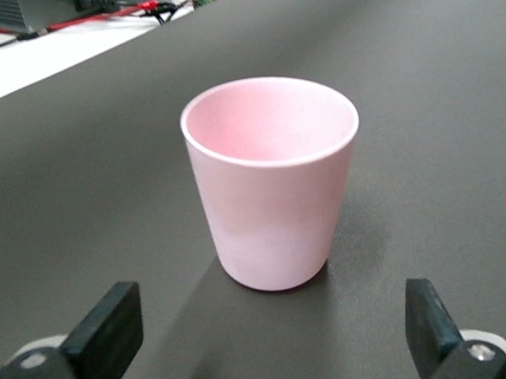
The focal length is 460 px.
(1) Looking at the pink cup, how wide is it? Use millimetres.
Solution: 65 mm.
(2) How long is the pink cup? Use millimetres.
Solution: 99 mm.
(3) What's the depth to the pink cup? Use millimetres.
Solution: 234 mm.
